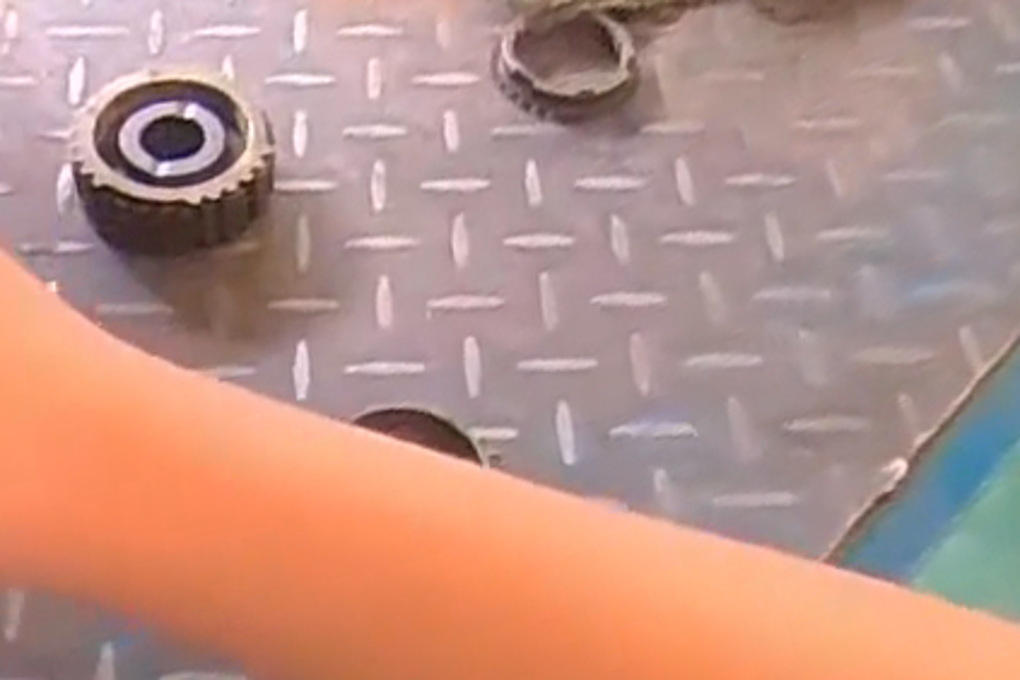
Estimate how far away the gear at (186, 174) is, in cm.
51.8
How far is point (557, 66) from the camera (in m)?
0.560
